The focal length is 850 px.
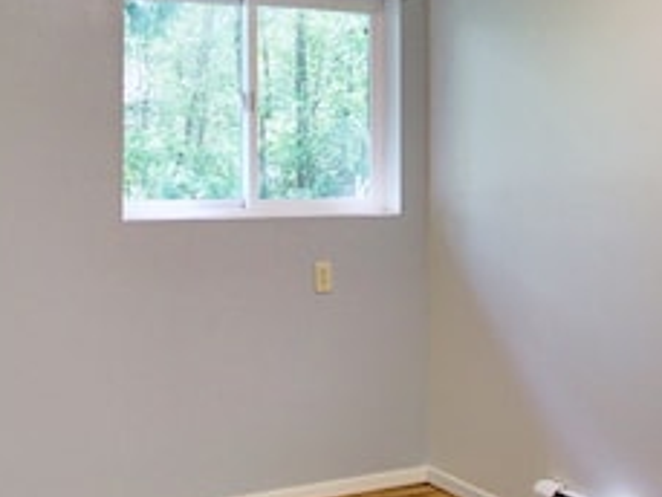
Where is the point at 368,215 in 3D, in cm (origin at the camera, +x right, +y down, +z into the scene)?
(13, -14, 351)

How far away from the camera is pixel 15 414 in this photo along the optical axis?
2.74m

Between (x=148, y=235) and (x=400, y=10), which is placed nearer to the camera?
(x=148, y=235)

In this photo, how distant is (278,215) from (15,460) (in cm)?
131

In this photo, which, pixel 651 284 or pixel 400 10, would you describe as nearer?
pixel 651 284

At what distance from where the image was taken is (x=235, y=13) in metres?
3.17

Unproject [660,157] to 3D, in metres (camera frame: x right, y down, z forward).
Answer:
(0.96, -0.29, 2.82)

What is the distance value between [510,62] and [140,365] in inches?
68.7

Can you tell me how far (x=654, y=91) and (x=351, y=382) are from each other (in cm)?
153

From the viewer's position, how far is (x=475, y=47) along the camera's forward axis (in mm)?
3398

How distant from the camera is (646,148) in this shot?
2852mm

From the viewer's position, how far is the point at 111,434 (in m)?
2.94

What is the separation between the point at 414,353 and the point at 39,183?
1742mm

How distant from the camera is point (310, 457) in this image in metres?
3.44

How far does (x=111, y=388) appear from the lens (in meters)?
2.93

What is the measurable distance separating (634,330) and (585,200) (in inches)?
17.3

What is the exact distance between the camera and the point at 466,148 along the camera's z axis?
3.47 metres

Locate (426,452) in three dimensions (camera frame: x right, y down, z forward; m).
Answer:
(0.35, 0.83, 3.76)

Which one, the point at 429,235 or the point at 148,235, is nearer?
the point at 148,235

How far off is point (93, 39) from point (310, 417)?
1.68m

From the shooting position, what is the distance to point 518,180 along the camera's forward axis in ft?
10.7
